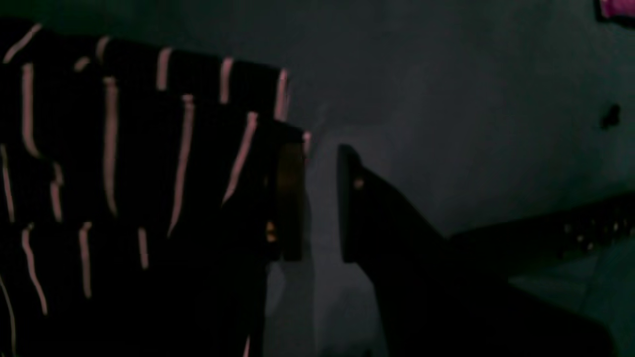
Less than 9 cm between the lens and point column 565, row 192?
No
In the actual world, point column 315, row 314 is how far from point column 565, row 192, in centimetres? No need to be exact. Answer in a sentence.
Going straight from point column 315, row 314 to point column 565, row 192 covers 19 cm.
Distance between point column 107, row 153 and point column 441, row 146 please
[centimetres] No need to be exact. Answer in a sentence.
The Euclidean distance from point column 107, row 153 to point column 441, row 146 measures 17 cm.
Is point column 441, row 146 less than 24 cm away from where the picture was taken?
Yes
